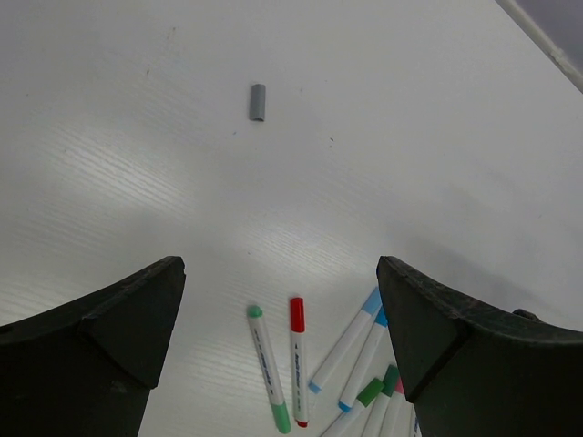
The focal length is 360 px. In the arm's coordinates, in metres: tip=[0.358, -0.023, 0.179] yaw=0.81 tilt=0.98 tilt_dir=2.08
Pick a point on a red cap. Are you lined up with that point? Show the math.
Red cap: pixel (296, 304)
Going straight down, the gripper lands at: (211, 248)
Offset right in the image ≈ 0.076 m
Offset up in the image ≈ -0.054 m
Image right, in the arm's axes = (cos(yaw), sin(yaw)) = (cos(0.81), sin(0.81)) = (0.689, 0.724)
Image up, in the arm's axes = (-sin(yaw), cos(yaw)) = (-0.724, 0.689)
Move = offset right × image right + offset up × image up = 0.076 × (0.689, 0.724) + (-0.054) × (-0.724, 0.689) = (0.091, 0.018) m
Goal = tip + move = (0.358, -0.023) + (0.091, 0.018) = (0.449, -0.005) m
Distance to move = √(0.091² + 0.018²) = 0.093 m
Lined up (within 0.02 m)? 0.093 ≥ 0.02, so no
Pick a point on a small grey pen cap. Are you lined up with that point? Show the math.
Small grey pen cap: pixel (258, 90)
Going straight down, the gripper lands at: (211, 248)
Offset right in the image ≈ 0.039 m
Offset up in the image ≈ 0.136 m
Image right, in the arm's axes = (cos(yaw), sin(yaw)) = (cos(0.81), sin(0.81)) = (0.689, 0.724)
Image up, in the arm's axes = (-sin(yaw), cos(yaw)) = (-0.724, 0.689)
Move = offset right × image right + offset up × image up = 0.039 × (0.689, 0.724) + 0.136 × (-0.724, 0.689) = (-0.072, 0.122) m
Goal = tip + move = (0.358, -0.023) + (-0.072, 0.122) = (0.286, 0.099) m
Distance to move = √((-0.072)² + 0.122²) = 0.142 m
Lined up (within 0.02 m)? 0.142 ≥ 0.02, so no
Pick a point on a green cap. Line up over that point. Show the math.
Green cap: pixel (375, 386)
Going straight down, the gripper lands at: (211, 248)
Offset right in the image ≈ 0.166 m
Offset up in the image ≈ -0.147 m
Image right, in the arm's axes = (cos(yaw), sin(yaw)) = (cos(0.81), sin(0.81)) = (0.689, 0.724)
Image up, in the arm's axes = (-sin(yaw), cos(yaw)) = (-0.724, 0.689)
Move = offset right × image right + offset up × image up = 0.166 × (0.689, 0.724) + (-0.147) × (-0.724, 0.689) = (0.221, 0.019) m
Goal = tip + move = (0.358, -0.023) + (0.221, 0.019) = (0.579, -0.004) m
Distance to move = √(0.221² + 0.019²) = 0.222 m
Lined up before moving (within 0.02 m)? 0.222 ≥ 0.02, so no
